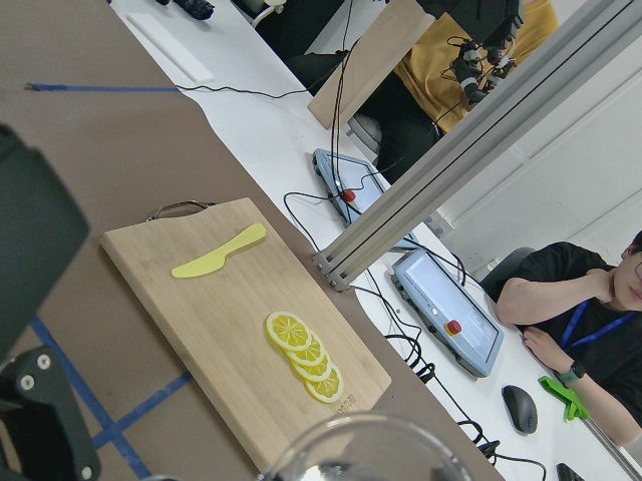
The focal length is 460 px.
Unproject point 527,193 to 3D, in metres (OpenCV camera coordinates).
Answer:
(1.032, -0.227, 2.336)

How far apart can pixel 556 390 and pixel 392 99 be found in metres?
1.059

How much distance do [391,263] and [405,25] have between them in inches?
23.56

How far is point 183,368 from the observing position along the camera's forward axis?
462 millimetres

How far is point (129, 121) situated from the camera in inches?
25.43

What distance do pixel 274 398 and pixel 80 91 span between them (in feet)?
1.564

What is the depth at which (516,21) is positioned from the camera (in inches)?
41.83

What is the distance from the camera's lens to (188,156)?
678 millimetres

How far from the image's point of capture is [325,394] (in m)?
0.528

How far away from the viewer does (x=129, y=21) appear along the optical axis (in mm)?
1005

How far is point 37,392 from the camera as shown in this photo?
177 millimetres

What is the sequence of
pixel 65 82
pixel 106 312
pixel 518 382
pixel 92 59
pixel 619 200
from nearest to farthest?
pixel 106 312 < pixel 65 82 < pixel 92 59 < pixel 518 382 < pixel 619 200

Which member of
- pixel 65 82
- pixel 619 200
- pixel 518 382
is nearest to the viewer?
pixel 65 82

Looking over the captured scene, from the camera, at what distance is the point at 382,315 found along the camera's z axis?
92.2 cm

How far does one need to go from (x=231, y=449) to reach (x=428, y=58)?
147.4cm

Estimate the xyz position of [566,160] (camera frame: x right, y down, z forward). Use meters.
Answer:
(1.166, -0.374, 2.215)

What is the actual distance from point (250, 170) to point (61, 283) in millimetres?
553

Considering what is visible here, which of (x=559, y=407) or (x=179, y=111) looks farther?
(x=559, y=407)

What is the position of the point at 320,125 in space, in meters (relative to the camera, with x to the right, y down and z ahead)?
(-0.005, -0.322, 1.319)

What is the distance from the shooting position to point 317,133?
50.00 inches

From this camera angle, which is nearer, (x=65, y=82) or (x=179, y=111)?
(x=65, y=82)

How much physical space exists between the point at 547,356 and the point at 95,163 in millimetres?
1171

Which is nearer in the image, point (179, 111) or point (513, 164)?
point (179, 111)
